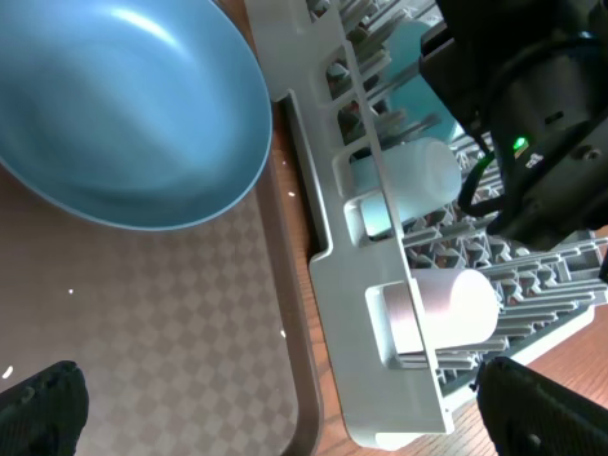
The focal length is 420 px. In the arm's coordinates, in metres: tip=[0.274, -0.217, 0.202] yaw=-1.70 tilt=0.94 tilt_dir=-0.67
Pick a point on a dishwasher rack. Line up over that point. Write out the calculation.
Dishwasher rack: at (403, 389)
Going straight down, the gripper lands at: (82, 371)
Gap right in the image ≈ 0.210 m
Gap up in the image ≈ -0.012 m
Image right, in the arm's axes = (cos(yaw), sin(yaw)) = (cos(-1.70), sin(-1.70)) = (-0.129, -0.992)
Image up, in the arm's axes = (-sin(yaw), cos(yaw)) = (0.992, -0.129)
Move = gap right × image right + gap up × image up = 0.210 × (-0.129, -0.992) + (-0.012) × (0.992, -0.129) = (-0.039, -0.207) m
New position = tip + move = (0.274, -0.217) + (-0.039, -0.207) = (0.235, -0.424) m
Distance to move = √((-0.039)² + (-0.207)²) = 0.211 m
Lined up to begin with (within 0.02 m)? 0.211 ≥ 0.02, so no
